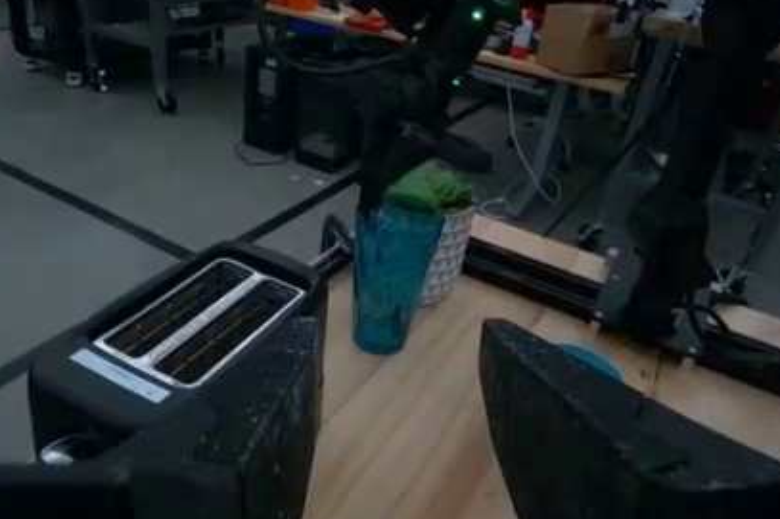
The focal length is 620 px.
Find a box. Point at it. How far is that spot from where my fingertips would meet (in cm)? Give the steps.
Where the fingertips would meet: at (410, 354), depth ≈ 11.0 cm
Box: at (581, 50), depth ≈ 259.6 cm
Forward = object depth − fingertip depth = 259.6 − 11.0 = 248.6 cm
Right of the fingertips ≈ 94.8 cm
Down from the fingertips ≈ -83.8 cm
Total distance = √(forward² + right² + down²) = √(248.6² + 94.8² + (-83.8)²) = 278.9 cm
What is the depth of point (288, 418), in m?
0.076
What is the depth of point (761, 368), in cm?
70.2
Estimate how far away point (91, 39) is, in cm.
364.0
